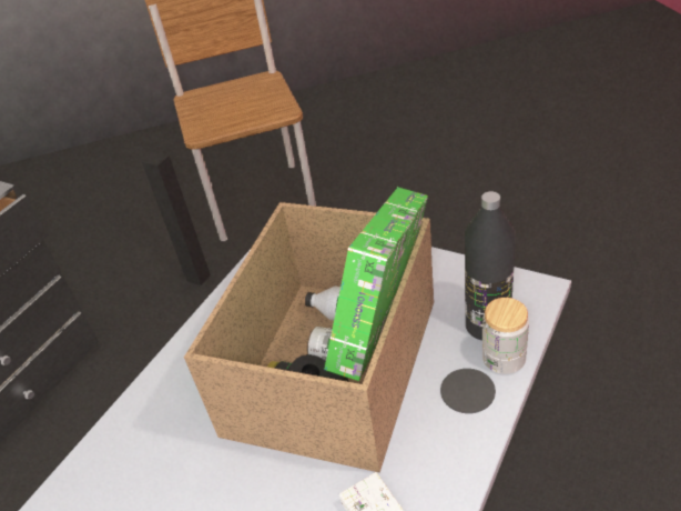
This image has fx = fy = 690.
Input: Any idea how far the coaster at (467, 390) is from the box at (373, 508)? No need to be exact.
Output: ~0.3 metres
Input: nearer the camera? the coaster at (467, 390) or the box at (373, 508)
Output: the box
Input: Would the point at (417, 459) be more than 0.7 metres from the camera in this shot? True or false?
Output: true
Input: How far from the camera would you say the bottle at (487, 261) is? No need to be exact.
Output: ~1.2 metres
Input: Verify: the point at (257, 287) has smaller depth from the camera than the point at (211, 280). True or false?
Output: true
